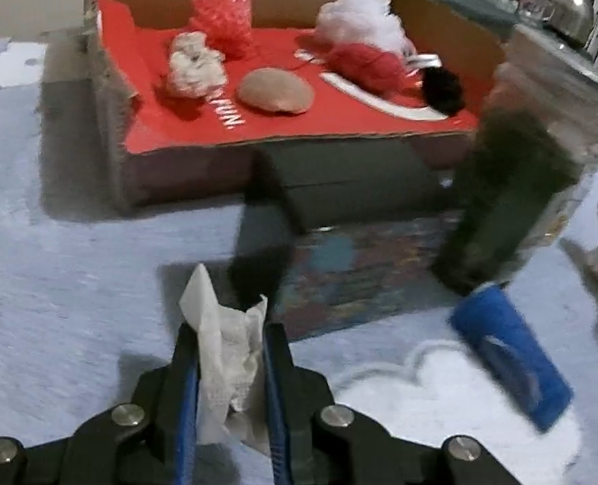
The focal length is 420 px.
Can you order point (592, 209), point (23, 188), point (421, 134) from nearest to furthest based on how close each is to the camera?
point (23, 188) → point (421, 134) → point (592, 209)

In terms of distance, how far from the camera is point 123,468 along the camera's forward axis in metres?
0.066

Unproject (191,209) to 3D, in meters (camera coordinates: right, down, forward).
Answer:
(-0.051, -0.016, 0.197)

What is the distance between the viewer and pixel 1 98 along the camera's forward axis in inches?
8.87

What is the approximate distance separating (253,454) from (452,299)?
126mm

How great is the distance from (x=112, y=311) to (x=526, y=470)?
0.186 m

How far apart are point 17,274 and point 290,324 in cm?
11.3

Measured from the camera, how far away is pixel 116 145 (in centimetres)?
16.0

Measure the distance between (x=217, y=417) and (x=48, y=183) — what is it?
15.2cm

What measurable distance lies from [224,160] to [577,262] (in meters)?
0.254

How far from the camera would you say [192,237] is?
0.606 ft

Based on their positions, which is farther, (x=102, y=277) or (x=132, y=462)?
(x=102, y=277)

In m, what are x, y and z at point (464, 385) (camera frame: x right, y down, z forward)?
(0.074, 0.062, 0.167)

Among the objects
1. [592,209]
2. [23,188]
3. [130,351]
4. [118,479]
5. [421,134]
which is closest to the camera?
[118,479]

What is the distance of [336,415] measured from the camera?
8.2cm

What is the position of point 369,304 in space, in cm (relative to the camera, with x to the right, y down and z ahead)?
(2.8, 2.5, 16.7)

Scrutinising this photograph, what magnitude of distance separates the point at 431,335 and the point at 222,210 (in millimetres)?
115

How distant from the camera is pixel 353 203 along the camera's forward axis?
0.129 meters

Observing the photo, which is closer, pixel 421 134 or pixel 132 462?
pixel 132 462

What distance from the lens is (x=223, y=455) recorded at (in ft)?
0.410

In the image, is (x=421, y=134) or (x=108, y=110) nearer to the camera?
(x=108, y=110)

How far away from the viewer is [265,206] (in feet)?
0.437

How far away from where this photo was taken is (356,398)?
0.152 meters
